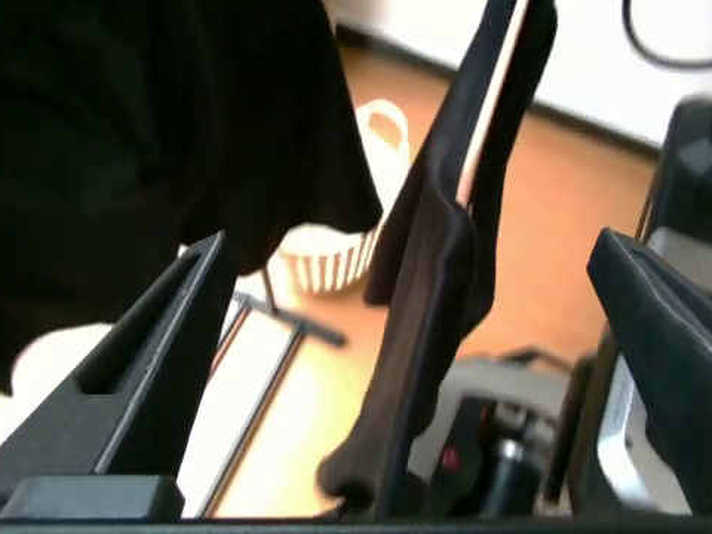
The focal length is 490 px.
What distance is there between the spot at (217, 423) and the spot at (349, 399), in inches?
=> Looks like 13.3 inches.
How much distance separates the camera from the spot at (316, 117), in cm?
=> It's about 49.0 centimeters away.
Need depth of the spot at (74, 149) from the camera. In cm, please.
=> Looks like 38.6 centimeters.
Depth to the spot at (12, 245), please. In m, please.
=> Around 0.461 meters.
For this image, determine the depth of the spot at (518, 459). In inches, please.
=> 39.6 inches, roughly.
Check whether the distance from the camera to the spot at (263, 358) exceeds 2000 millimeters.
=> No.
